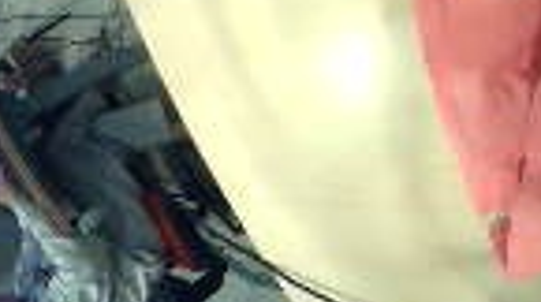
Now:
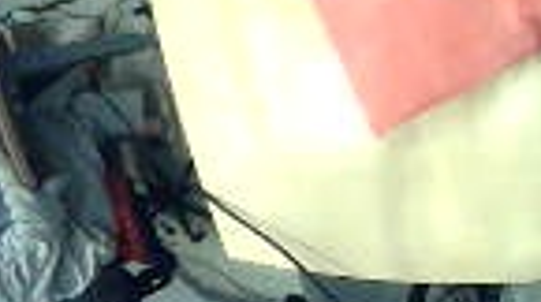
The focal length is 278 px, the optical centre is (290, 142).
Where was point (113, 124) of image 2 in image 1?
[138, 138]
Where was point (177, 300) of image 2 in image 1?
[229, 295]
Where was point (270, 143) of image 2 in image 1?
[349, 238]
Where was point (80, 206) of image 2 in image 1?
[121, 235]
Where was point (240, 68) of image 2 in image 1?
[305, 165]
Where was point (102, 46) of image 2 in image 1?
[109, 64]
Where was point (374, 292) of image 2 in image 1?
hidden
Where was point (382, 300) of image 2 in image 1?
out of view
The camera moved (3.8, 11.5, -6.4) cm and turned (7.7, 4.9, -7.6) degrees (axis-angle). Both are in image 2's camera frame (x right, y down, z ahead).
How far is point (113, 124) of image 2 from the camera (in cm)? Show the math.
In image 1: (138, 138)
Lens distortion: too large to triangulate
Estimated depth ≈ 105.2 cm
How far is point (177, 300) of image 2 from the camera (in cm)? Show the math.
In image 1: (229, 295)
Lens distortion: too large to triangulate
Estimated depth ≈ 174.7 cm
